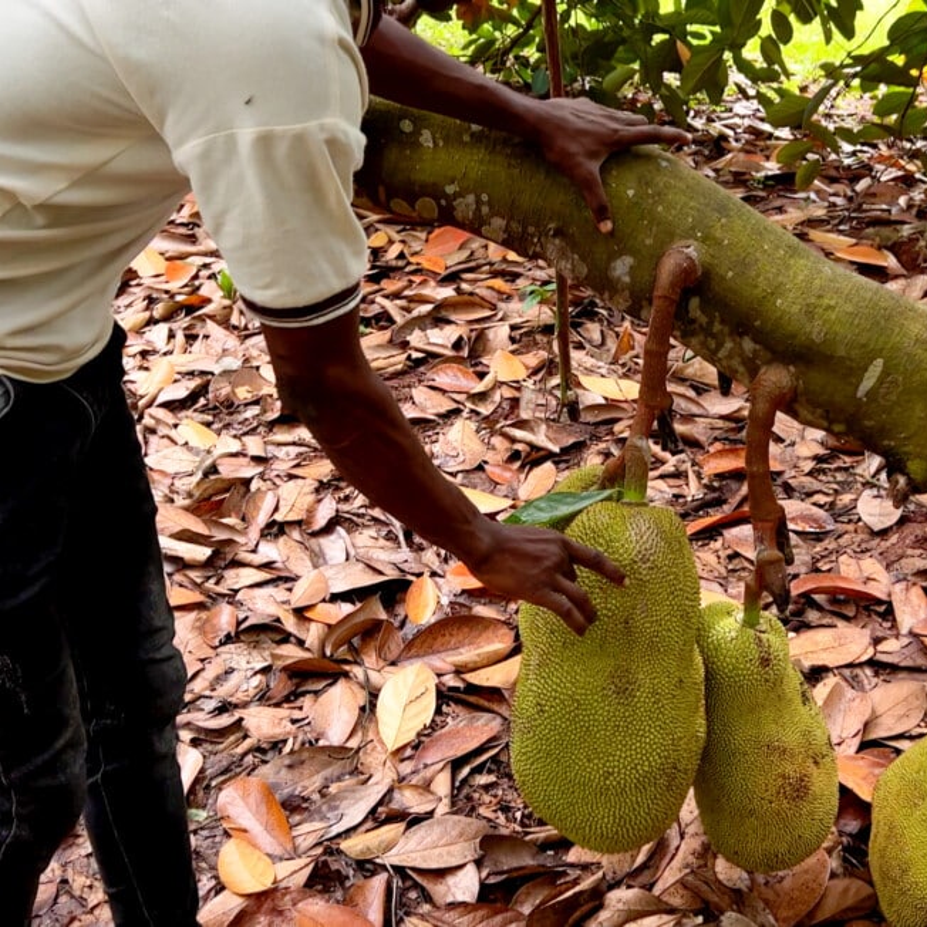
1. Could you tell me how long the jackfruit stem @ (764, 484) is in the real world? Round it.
0.3 m.
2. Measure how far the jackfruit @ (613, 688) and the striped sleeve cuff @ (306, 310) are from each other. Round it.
0.7 m.
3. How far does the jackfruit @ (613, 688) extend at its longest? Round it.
0.5 m.
